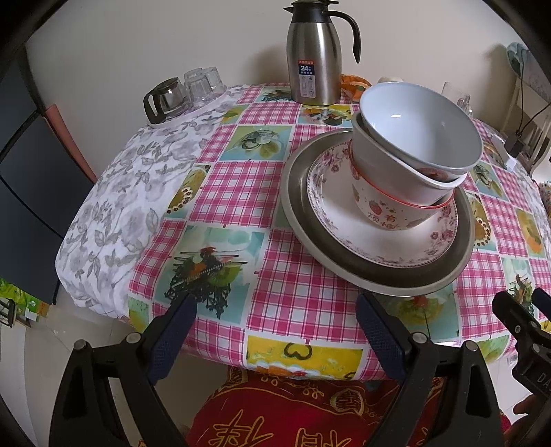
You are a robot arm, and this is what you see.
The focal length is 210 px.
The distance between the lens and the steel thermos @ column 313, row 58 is 32.1 cm.
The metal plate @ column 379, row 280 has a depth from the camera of 15.2 cm.
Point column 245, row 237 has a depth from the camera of 25.5 cm.
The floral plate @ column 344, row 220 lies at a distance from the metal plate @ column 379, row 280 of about 8.0 cm.
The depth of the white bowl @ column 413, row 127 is 14.8 cm.
